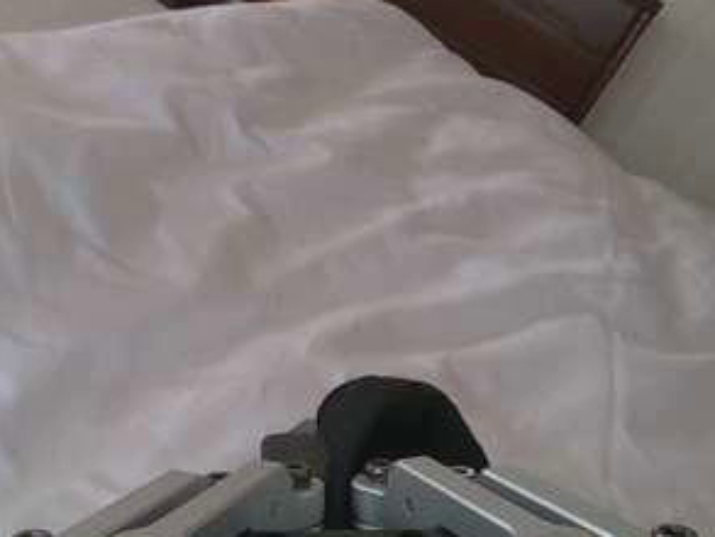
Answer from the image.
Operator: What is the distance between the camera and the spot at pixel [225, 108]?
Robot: It's 68.3 cm away.
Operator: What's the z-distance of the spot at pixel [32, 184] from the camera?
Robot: Close to 43.4 cm.
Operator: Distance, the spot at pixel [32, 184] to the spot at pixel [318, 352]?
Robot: My estimate is 16.2 cm.
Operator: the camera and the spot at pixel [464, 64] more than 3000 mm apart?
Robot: No
